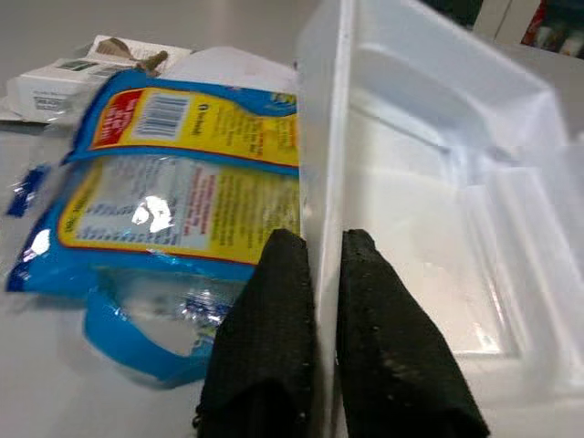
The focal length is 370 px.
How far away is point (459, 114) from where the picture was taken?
0.165 metres

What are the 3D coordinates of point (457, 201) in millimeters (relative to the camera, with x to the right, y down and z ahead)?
(71, -6, 160)

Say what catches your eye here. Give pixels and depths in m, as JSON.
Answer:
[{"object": "wrapper", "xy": [172, 172], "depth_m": 0.118}]

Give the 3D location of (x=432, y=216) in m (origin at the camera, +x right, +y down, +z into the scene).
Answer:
(0.056, 0.000, 0.151)

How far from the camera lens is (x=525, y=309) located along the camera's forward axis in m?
0.135

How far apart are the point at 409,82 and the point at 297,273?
0.114 meters

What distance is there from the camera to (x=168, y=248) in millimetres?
107

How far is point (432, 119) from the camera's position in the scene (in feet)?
0.541

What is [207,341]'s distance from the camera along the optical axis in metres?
0.103

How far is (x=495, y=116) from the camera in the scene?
0.165 metres

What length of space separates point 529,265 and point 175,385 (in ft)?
0.437

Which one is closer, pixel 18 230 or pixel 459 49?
pixel 18 230

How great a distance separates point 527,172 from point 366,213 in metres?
0.088

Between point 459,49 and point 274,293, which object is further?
point 459,49

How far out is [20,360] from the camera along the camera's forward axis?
0.327ft

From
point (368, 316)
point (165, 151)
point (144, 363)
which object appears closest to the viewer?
point (368, 316)

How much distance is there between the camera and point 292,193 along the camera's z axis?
0.121 metres

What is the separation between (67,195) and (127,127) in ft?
0.101
